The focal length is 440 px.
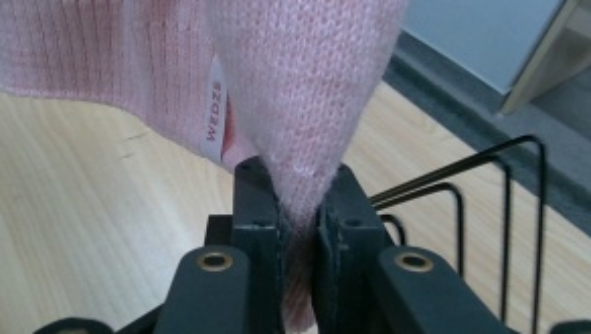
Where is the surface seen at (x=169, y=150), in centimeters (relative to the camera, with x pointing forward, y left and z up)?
(41.4, 12.2, 1.6)

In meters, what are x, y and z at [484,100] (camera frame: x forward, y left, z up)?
(1.481, -0.606, 0.216)

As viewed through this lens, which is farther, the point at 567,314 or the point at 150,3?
the point at 567,314

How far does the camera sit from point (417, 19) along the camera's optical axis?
1553 mm

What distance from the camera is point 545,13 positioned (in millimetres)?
1243

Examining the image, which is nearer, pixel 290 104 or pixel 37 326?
pixel 290 104

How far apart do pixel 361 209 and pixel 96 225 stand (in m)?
0.319

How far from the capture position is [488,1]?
4.409ft

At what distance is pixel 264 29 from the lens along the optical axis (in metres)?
0.078

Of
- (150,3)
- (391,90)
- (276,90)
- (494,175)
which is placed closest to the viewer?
(276,90)

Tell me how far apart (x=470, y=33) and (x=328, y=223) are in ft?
4.961

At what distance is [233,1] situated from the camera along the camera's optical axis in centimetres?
7.7

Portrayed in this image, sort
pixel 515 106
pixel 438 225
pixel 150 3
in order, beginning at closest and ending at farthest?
pixel 150 3, pixel 438 225, pixel 515 106

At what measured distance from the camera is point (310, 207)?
0.091m

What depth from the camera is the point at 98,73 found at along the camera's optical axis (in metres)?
0.169

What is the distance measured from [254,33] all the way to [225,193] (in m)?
0.318

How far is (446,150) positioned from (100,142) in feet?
1.128

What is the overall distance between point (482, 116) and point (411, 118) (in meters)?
1.082

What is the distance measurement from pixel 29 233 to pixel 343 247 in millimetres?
344

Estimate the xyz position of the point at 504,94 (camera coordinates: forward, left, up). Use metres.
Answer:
(1.434, -0.648, 0.228)

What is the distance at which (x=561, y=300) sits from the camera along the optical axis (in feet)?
1.183

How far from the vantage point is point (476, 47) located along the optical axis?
4.723 ft

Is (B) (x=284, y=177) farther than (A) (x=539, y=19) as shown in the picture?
No
